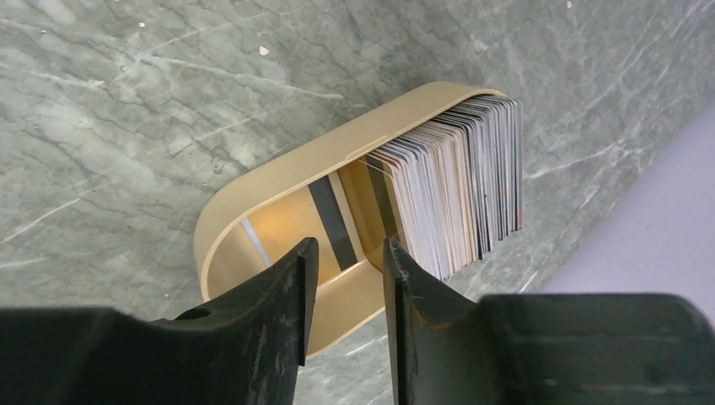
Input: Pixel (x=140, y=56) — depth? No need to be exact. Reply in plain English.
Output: Close to 14 cm.
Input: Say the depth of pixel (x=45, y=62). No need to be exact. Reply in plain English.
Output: 13 cm or so.
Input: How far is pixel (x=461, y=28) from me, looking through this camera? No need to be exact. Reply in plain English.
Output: 22 cm or so.
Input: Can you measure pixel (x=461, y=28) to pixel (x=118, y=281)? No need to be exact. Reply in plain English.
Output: Roughly 23 cm in a straight line.
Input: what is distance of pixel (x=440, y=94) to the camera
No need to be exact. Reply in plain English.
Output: Looks like 19 cm.
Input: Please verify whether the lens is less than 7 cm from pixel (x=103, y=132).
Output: No
